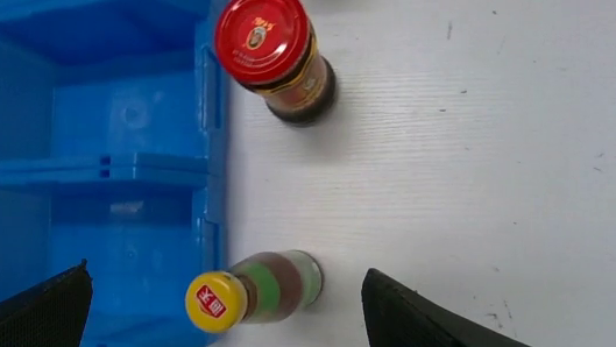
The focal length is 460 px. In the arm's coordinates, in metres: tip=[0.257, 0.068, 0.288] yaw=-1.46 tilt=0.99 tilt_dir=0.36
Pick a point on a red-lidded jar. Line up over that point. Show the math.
Red-lidded jar: pixel (266, 41)
Where the gripper would land: (348, 259)
Gap right in the image ≈ -0.033 m
Gap up in the image ≈ 0.146 m
Image right, in the arm's axes = (cos(yaw), sin(yaw)) = (cos(-1.46), sin(-1.46)) = (0.111, -0.994)
Image up, in the arm's axes = (-sin(yaw), cos(yaw)) = (0.994, 0.111)
Move = gap right · image right + gap up · image up = -0.033 · (0.111, -0.994) + 0.146 · (0.994, 0.111) = (0.141, 0.049) m
Goal = tip + move = (0.257, 0.068) + (0.141, 0.049) = (0.398, 0.117) m
Distance to move = √(0.141² + 0.049²) = 0.149 m
Lined up already (within 0.02 m)? 0.149 ≥ 0.02, so no
